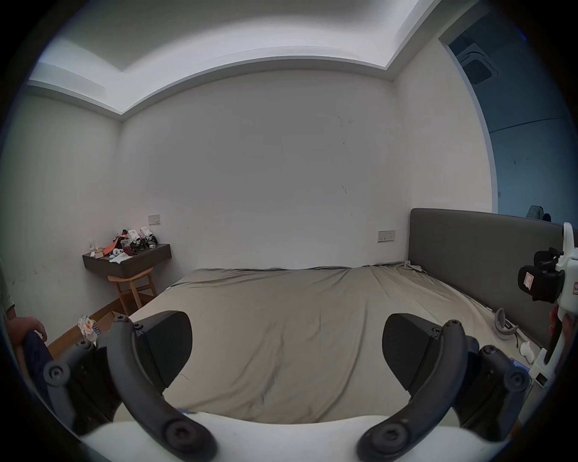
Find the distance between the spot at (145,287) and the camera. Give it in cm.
Maybe 112.9 cm.
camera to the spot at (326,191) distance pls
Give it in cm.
Around 127.4 cm.
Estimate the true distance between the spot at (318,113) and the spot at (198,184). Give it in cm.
Straight line: 116.1 cm.
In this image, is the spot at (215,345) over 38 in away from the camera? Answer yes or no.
no
